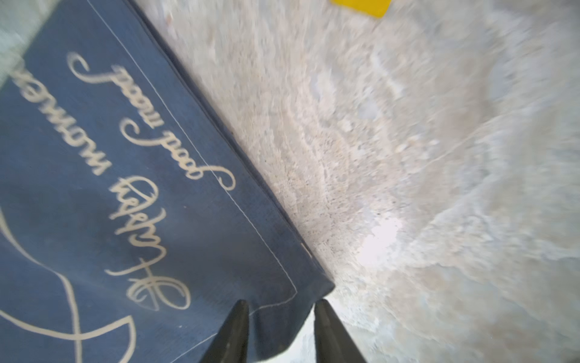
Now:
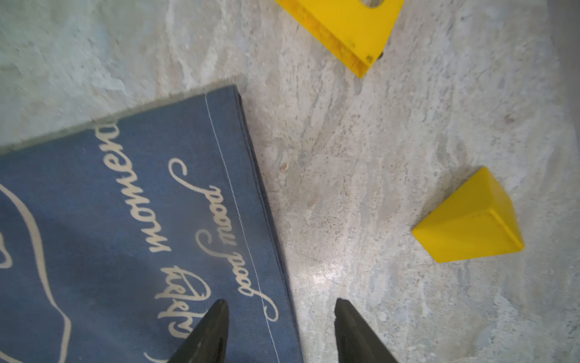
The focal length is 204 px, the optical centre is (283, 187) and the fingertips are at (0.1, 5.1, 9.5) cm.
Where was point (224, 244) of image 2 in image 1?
[152, 128]
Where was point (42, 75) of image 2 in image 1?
out of view
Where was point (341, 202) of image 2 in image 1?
[239, 19]
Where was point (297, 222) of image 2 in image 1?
[206, 69]
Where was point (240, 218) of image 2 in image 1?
[156, 91]
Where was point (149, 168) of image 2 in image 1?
[58, 82]
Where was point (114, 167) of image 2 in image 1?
[34, 99]
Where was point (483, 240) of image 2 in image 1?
out of view
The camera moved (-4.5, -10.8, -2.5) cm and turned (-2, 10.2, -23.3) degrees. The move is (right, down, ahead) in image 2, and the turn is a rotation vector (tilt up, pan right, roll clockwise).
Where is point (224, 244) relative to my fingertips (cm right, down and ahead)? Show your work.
Match in image 1: (152, 128)
Lens distortion: small
With the camera's turn undone = (152, 128) rotated by (2, -10.2, 23.3) degrees = (135, 50)
Shift in y = 50 - 244 = -194 px
Pixels from centre = 50 - 187 = -137 px
Depth = (focal length * move down - pixels from centre * move ahead) / shift = (204 * (-10.8) - (-137) * (-2.5)) / (-194) = (-2203.2 - 342.5) / (-194) = -2545.7 / (-194) = 13.1 cm
Right of the camera ≈ -3.8 cm
Down from the camera ≈ 3.4 cm
Offset = (right, down, depth) - fingertips = (-3.8, 3.4, 13.1) - (0.1, 5.1, 9.5) = (-3.9, -1.7, 3.6) cm
Between the fingers? no
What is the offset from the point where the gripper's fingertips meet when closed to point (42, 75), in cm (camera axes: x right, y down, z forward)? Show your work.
Match in image 1: out of view, so can't triangulate
Estimated depth ≈ 13.1 cm
Right of the camera ≈ -15.5 cm
Down from the camera ≈ -6.8 cm
Offset = (right, down, depth) - fingertips = (-15.5, -6.8, 13.1) - (0.1, 5.1, 9.5) = (-15.6, -11.9, 3.6) cm
Between the fingers? no
